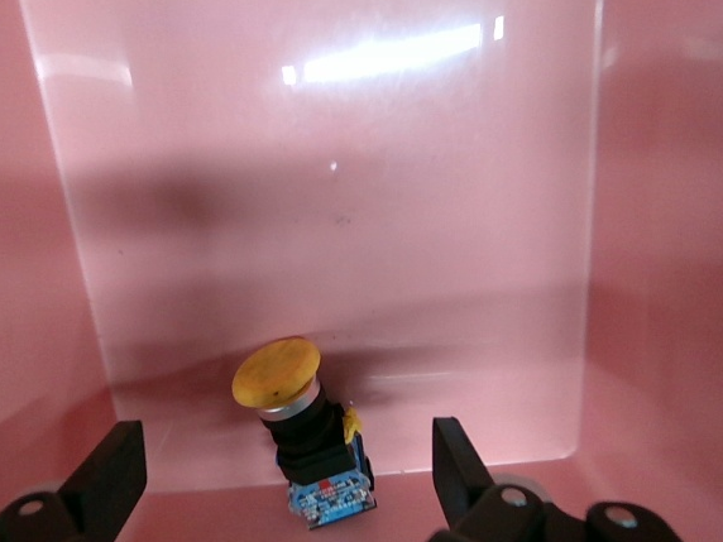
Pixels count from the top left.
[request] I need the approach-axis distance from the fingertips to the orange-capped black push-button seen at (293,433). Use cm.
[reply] 3.3
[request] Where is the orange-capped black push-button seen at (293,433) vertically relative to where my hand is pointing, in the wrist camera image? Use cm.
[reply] down: 1.9
